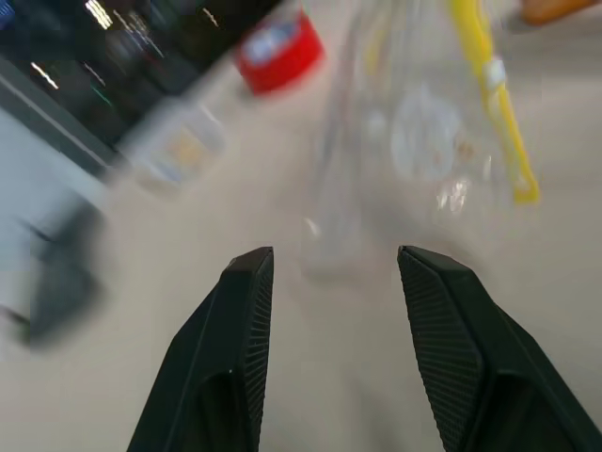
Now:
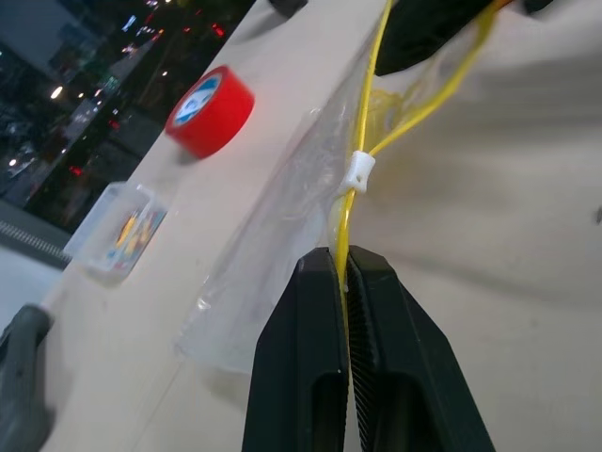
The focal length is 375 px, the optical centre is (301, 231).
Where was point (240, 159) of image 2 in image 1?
[305, 103]
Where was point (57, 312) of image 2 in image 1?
[108, 214]
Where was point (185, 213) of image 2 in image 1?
[245, 144]
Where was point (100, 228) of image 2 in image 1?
[158, 145]
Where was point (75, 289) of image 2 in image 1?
[127, 197]
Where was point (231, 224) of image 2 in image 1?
[292, 158]
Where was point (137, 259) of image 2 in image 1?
[193, 178]
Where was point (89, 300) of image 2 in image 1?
[142, 208]
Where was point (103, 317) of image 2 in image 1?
[156, 223]
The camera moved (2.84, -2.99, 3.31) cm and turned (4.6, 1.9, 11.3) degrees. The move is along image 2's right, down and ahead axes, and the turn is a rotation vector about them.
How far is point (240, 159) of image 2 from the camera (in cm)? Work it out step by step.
Match in image 1: (305, 103)
Lens distortion: small
Corrected for the turn = (305, 103) rotated by (-4.6, -1.9, -11.3) degrees = (271, 138)
Parallax in x = 271 − 240 = 31 px
Pixels from centre = 271 − 301 = -30 px
Depth = (focal length × move right − pixels from centre × move ahead) ÷ parallax = (375 × 2.84 − (-30) × 3.31) ÷ 31 = (1065 − (-99.3)) ÷ 31 = 1164.3 ÷ 31 = 37.6 cm
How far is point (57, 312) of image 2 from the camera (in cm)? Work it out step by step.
Match in image 1: (108, 214)
Lens distortion: small
Corrected for the turn = (108, 214) rotated by (-4.6, -1.9, -11.3) degrees = (95, 284)
Parallax in x = 95 − 57 = 38 px
Pixels from centre = 95 − 301 = -206 px
Depth = (focal length × move right − pixels from centre × move ahead) ÷ parallax = (375 × 2.84 − (-206) × 3.31) ÷ 38 = (1065 − (-681.86)) ÷ 38 = 1746.86 ÷ 38 = 46.0 cm
